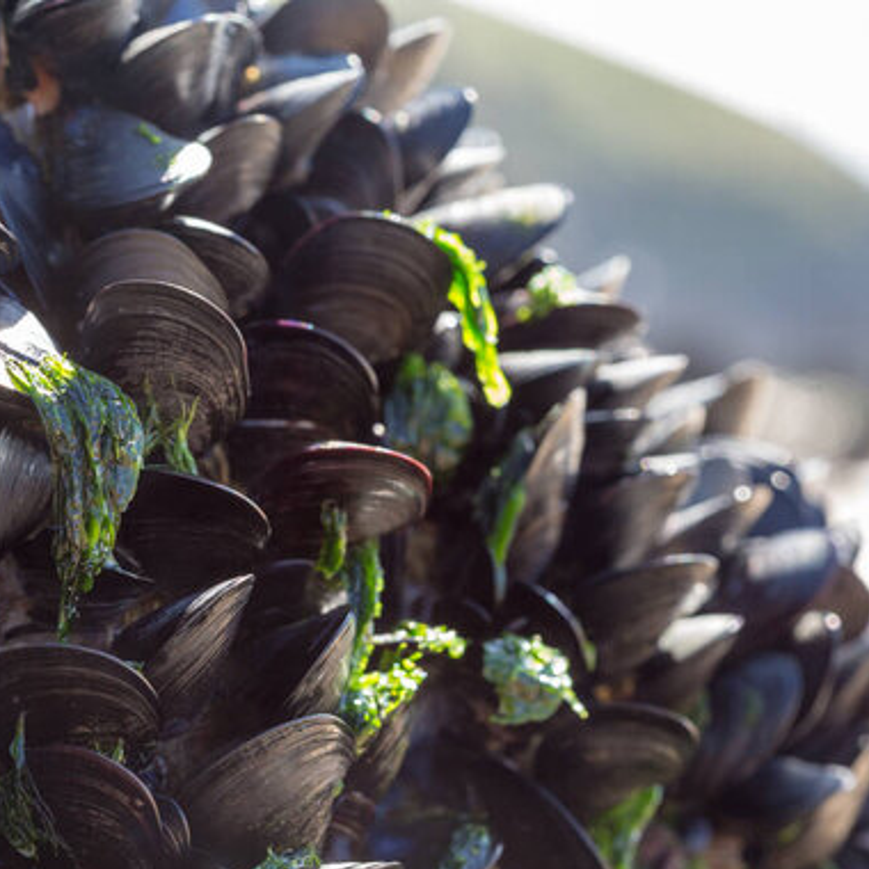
Estimate the real-world distance between the green seaweed strand at (83, 465) and the open mussel shell at (547, 492). No need to be exact.
Answer:
Around 14 centimeters.
How much greater is the camera distance to the open mussel shell at (547, 492) than to the green seaweed strand at (83, 465)? No need to be exact.
Answer:
Around 10 centimeters.
What's the depth to pixel (812, 655)? No need to be exact.
Answer:
Around 62 centimeters.
100 centimeters — is pixel (259, 76) closer than that to the camera?
Answer:
Yep.
Work out how far pixel (815, 721) is from the camera's viewpoint. No need to be exact.
Answer:
Around 63 centimeters.
How far is pixel (625, 771) from where the picture was taken? No need to be exact.
Answer:
Around 55 centimeters.
